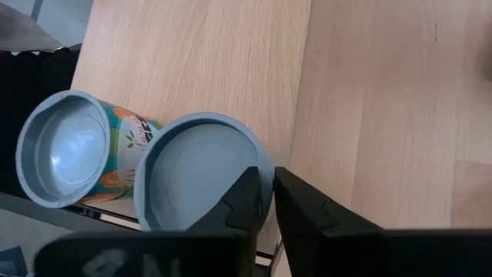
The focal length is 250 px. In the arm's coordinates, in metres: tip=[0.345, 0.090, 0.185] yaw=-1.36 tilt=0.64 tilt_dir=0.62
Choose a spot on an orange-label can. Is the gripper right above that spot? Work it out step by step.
Orange-label can: pixel (65, 150)
Going straight down, the gripper lands at: (302, 189)
Error right in the image ≈ -0.107 m
Error up in the image ≈ 0.017 m
Image right, in the arm's axes = (cos(yaw), sin(yaw)) = (cos(-1.36), sin(-1.36)) = (0.209, -0.978)
Image up, in the arm's axes = (-sin(yaw), cos(yaw)) = (0.978, 0.209)
Move = error right × image right + error up × image up = -0.107 × (0.209, -0.978) + 0.017 × (0.978, 0.209) = (-0.006, 0.108) m
Goal = tip + move = (0.345, 0.090) + (-0.006, 0.108) = (0.339, 0.198) m
Distance to move = √((-0.006)² + 0.108²) = 0.108 m
Lined up (within 0.02 m)? 0.108 ≥ 0.02, so no
